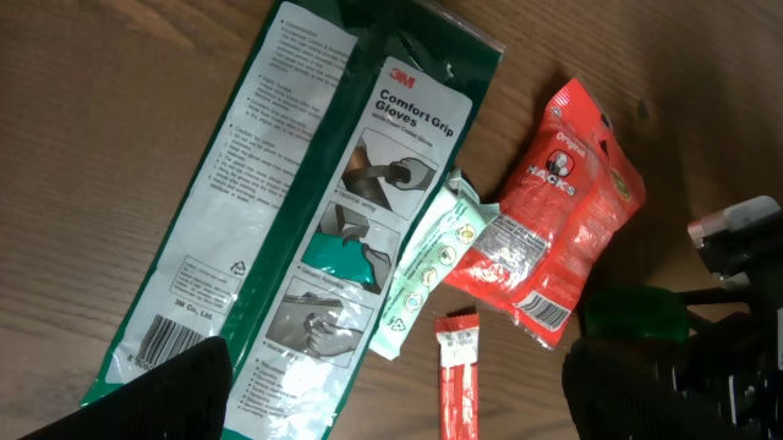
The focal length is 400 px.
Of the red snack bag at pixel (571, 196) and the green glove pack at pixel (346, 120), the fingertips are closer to the green glove pack.
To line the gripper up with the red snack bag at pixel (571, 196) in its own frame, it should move 4.6 inches to the right and 1.1 inches down.
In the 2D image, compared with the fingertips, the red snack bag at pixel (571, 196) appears higher.
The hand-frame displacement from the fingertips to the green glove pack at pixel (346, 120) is 1.1 inches to the left, 0.9 inches up and 6.4 inches forward.
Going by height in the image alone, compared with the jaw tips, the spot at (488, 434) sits lower.
